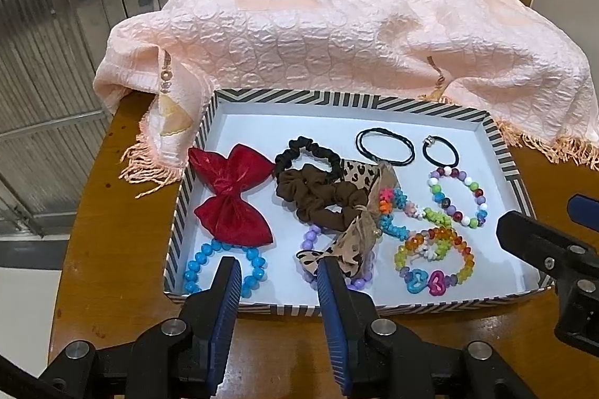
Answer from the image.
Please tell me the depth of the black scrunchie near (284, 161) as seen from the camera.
31.0 cm
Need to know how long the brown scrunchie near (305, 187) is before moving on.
7.6 cm
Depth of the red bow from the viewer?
26.1 cm
